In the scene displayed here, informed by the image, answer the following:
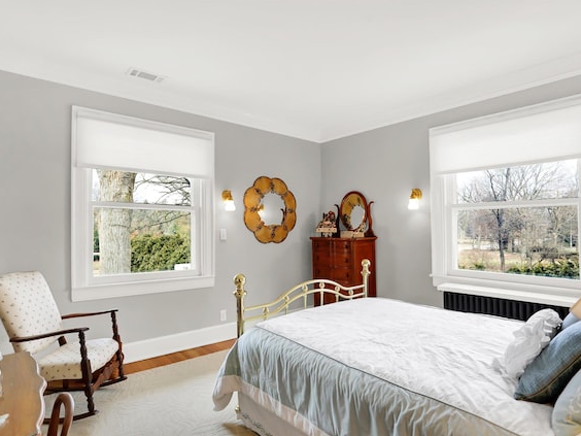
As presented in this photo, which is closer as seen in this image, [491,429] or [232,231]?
[491,429]

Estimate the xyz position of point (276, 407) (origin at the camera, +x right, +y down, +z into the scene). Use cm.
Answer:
(-8, 102, 194)

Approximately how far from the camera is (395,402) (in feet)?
4.84

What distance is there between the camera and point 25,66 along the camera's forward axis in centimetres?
289

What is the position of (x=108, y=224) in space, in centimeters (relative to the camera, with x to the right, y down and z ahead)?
(-179, 6, 347)

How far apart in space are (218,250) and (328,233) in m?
1.46

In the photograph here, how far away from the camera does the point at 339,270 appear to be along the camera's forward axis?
4425 millimetres

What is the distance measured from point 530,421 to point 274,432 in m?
1.32

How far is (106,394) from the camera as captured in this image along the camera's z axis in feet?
9.06

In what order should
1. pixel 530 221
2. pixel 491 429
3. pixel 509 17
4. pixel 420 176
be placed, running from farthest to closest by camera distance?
1. pixel 420 176
2. pixel 530 221
3. pixel 509 17
4. pixel 491 429

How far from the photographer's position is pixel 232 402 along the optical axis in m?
2.68

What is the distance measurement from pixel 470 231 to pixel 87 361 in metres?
3.71

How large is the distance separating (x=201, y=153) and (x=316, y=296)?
2.34m

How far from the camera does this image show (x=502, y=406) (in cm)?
133

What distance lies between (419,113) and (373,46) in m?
1.52

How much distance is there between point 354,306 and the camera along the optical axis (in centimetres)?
286

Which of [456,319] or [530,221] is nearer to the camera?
[456,319]

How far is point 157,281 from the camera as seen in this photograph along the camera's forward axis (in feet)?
11.9

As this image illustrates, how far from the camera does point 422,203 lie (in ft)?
13.5

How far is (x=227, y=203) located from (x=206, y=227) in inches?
14.6

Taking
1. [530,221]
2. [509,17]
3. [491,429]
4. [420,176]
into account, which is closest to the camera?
[491,429]

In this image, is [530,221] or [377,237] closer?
[530,221]

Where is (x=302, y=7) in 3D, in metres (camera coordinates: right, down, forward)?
(0.07, -1.34, 2.29)
